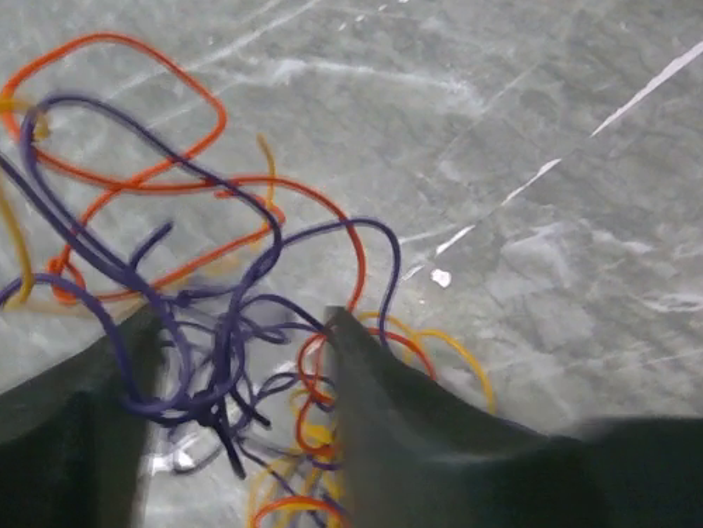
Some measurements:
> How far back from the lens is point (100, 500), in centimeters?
Roughly 9 centimeters.
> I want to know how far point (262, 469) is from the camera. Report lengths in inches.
9 inches.
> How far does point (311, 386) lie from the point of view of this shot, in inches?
It's about 9 inches away.
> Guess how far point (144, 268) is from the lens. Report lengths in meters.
About 0.27 meters from the camera.
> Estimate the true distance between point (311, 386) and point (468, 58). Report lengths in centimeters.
Straight line: 15 centimeters.
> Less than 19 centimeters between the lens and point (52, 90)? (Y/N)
N.
